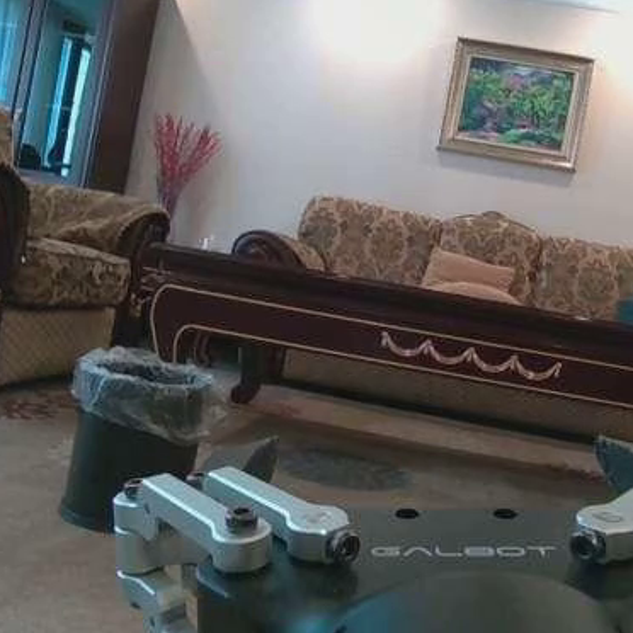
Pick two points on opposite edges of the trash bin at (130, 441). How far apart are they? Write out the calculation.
Actual size ≈ 20.4 cm
Edges: (75, 436), (196, 448)
Apparent size = √((196 - 75)² + (448 - 436)²) = 122 px
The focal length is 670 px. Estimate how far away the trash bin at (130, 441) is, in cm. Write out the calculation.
Depth = focal length · actual size / apparent size = 670 · 20.4 / 122 = 112.0 cm
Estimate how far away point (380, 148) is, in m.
3.899
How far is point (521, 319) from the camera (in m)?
1.645
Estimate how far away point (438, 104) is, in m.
3.884
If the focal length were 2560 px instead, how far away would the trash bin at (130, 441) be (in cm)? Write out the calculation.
Depth = focal length · actual size / apparent size = 2560 · 20.4 / 122 = 428.1 cm
